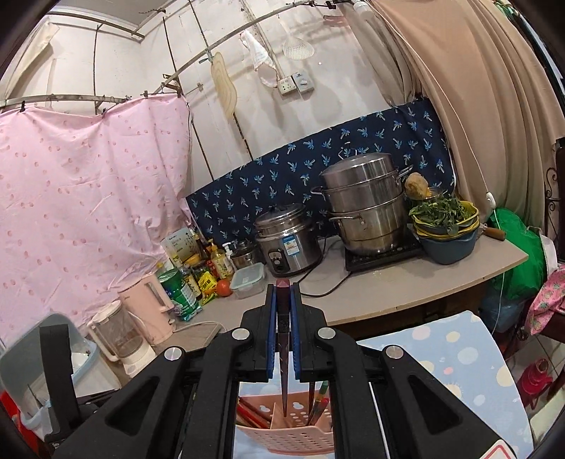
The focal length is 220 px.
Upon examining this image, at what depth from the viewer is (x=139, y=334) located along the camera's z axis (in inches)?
23.74

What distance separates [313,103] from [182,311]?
118.8cm

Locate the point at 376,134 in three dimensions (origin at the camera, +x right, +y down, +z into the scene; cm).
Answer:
(43.0, -47.8, 87.8)

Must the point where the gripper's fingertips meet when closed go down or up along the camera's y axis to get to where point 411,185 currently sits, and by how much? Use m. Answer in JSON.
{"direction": "up", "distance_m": 0.229}

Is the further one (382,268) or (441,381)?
(382,268)

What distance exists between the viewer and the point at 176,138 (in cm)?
108.4

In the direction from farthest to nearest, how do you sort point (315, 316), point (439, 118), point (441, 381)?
point (439, 118) → point (441, 381) → point (315, 316)

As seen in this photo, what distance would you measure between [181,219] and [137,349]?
83.9 cm

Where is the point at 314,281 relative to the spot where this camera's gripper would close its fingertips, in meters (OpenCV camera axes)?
(0.113, 0.129, 0.670)

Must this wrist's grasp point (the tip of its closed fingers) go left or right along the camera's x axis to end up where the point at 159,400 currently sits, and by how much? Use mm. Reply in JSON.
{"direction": "left", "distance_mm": 37}

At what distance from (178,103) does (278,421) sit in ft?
4.911

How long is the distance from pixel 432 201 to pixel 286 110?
871 millimetres

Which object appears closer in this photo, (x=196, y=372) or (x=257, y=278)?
(x=196, y=372)

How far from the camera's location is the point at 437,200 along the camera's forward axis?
0.527 metres

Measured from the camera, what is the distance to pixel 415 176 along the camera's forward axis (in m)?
0.705

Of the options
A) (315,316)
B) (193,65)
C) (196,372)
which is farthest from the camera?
(193,65)

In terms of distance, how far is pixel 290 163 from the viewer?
1019mm

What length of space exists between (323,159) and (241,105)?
590mm

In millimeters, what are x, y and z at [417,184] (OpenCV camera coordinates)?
(498, -198, 693)

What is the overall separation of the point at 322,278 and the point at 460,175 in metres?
0.778

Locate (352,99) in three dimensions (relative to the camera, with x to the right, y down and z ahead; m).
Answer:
(0.360, -0.719, 0.942)

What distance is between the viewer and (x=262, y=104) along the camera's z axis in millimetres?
1051

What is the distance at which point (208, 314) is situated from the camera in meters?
0.838

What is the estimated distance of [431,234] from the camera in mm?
535

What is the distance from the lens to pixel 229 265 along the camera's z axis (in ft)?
3.644

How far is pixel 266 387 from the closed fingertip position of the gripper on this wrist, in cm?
45.8

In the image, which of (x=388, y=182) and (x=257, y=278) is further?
(x=257, y=278)
